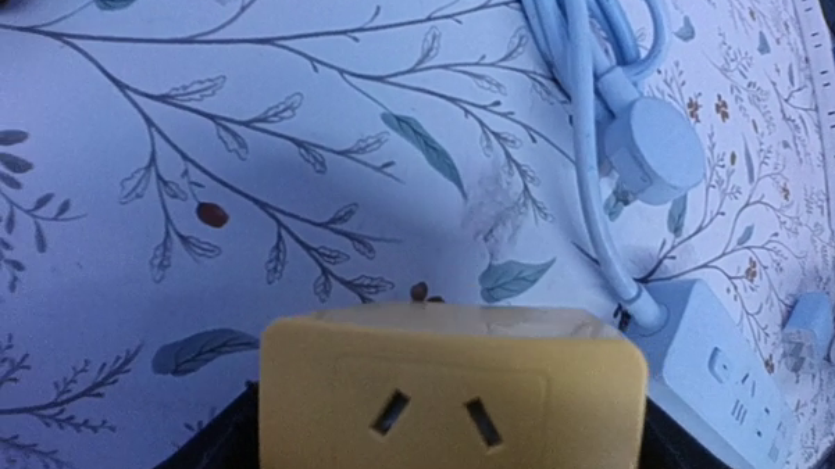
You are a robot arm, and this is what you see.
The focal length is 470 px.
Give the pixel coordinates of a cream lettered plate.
Can't see any cream lettered plate.

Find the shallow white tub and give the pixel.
Not in this picture.

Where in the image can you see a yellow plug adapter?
(x=452, y=426)

